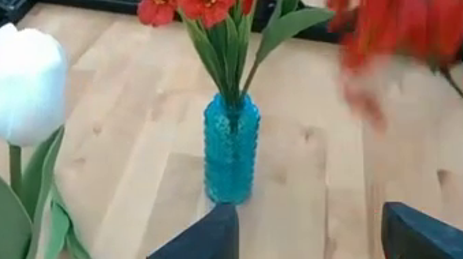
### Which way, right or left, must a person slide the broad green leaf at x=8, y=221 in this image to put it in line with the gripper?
right

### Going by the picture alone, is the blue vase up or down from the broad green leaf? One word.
up

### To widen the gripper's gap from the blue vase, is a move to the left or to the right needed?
right

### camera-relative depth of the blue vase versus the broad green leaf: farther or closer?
farther

